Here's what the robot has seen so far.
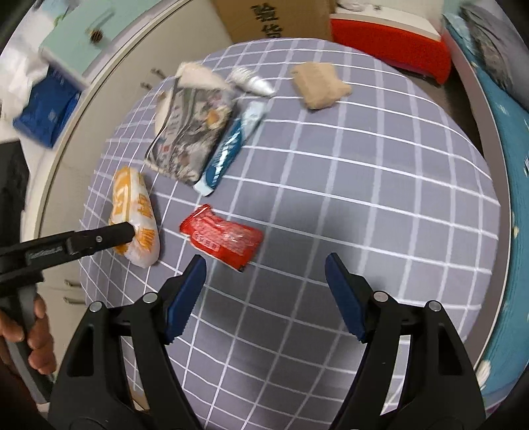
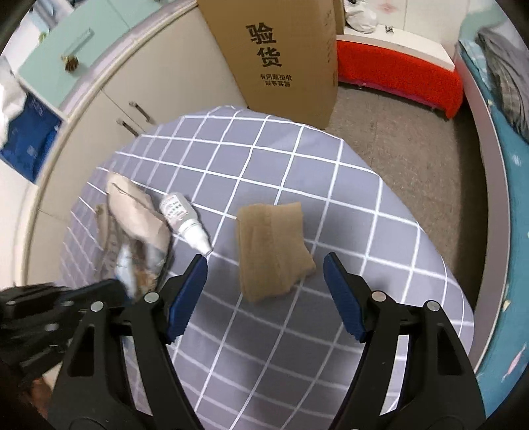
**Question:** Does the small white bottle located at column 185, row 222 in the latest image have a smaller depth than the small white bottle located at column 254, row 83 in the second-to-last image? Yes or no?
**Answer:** Yes

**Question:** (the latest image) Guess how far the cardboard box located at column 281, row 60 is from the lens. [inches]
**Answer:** 26.6 inches

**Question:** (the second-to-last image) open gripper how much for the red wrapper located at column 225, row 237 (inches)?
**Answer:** 1.3 inches

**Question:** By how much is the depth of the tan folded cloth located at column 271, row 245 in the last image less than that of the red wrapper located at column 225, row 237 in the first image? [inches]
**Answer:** 0.9 inches

